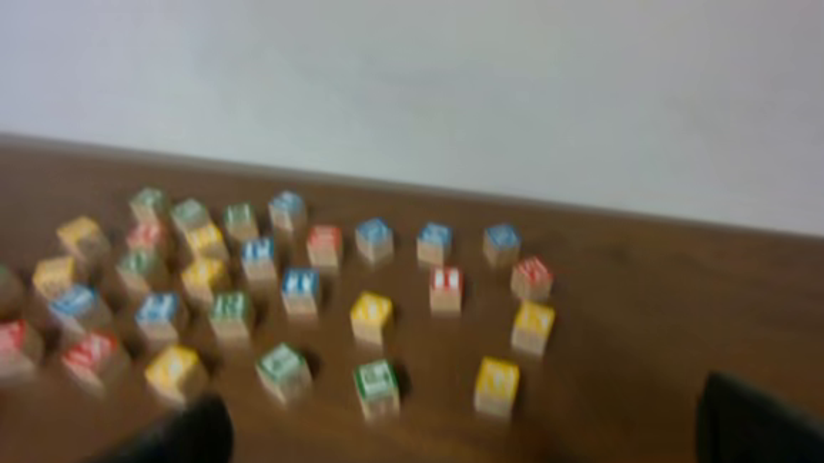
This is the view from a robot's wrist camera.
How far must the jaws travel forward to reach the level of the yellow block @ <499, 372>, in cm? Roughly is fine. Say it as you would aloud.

twenty-three centimetres

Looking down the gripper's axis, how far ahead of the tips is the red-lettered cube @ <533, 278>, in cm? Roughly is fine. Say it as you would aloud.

thirty-three centimetres

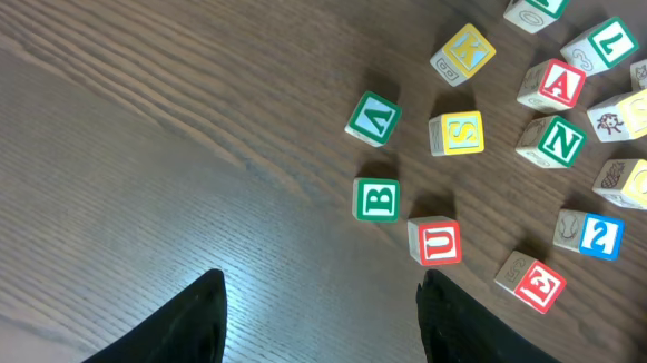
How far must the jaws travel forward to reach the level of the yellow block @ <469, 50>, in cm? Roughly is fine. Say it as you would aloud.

twenty centimetres

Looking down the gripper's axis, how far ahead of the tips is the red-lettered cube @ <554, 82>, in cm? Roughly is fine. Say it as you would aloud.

nineteen centimetres

